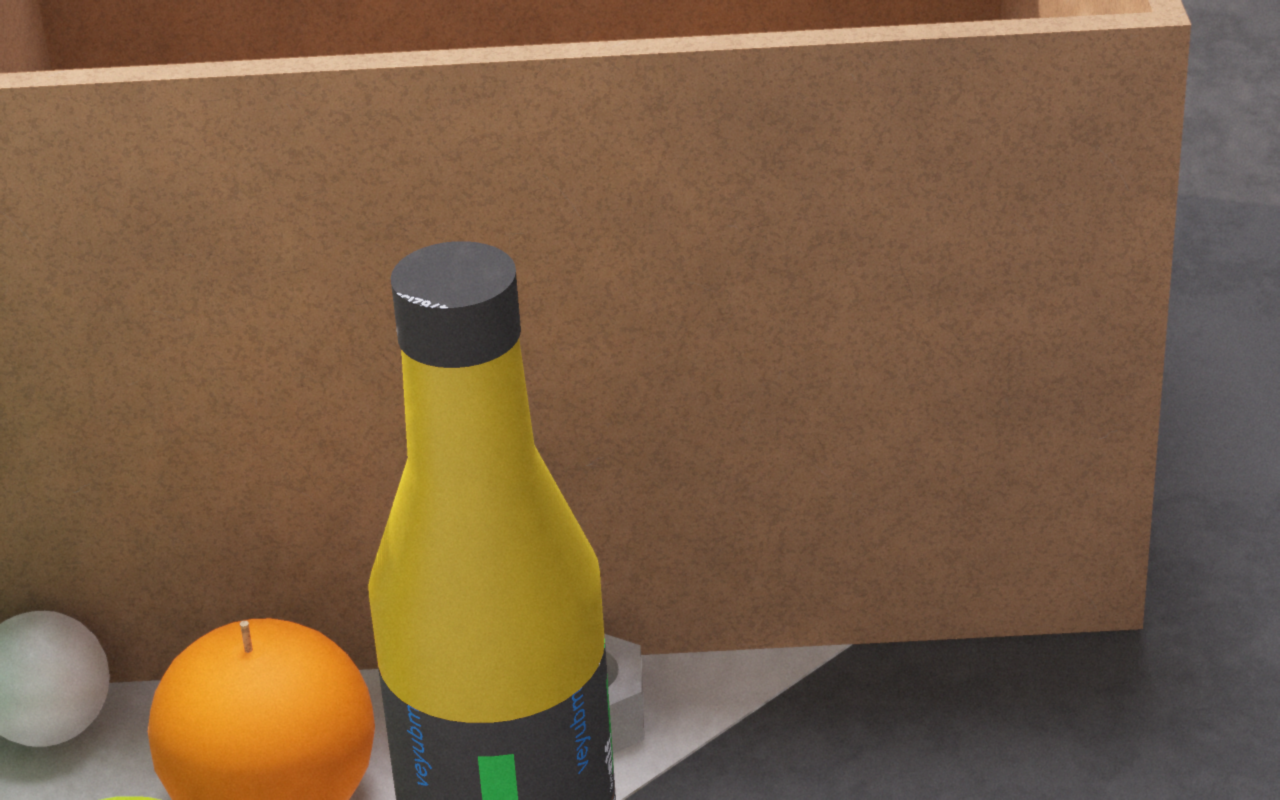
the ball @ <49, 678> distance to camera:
82.5 centimetres.
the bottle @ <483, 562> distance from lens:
65.8 centimetres.
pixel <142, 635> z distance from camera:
86.3 centimetres.
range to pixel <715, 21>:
106.6 centimetres.
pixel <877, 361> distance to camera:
81.0 centimetres.
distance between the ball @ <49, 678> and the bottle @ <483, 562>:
22.5 centimetres.
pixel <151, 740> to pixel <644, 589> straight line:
16.6 centimetres.
